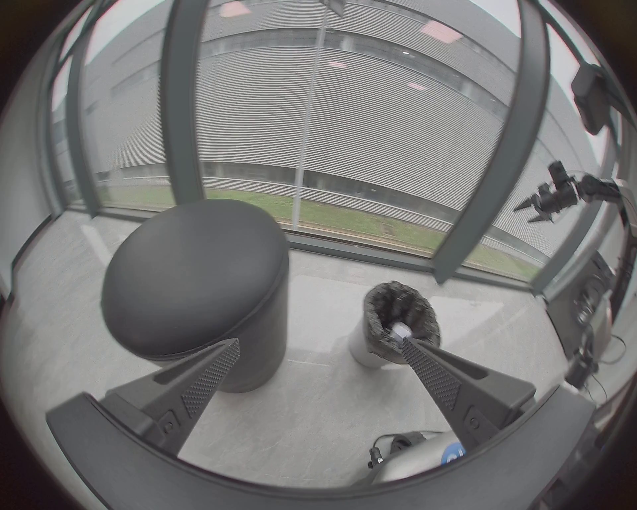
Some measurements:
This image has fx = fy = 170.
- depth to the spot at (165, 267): 17.5 cm
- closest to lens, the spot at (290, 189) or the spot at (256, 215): the spot at (256, 215)
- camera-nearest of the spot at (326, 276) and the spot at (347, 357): the spot at (347, 357)
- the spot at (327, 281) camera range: 78.7 cm
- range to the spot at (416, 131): 53.7 cm
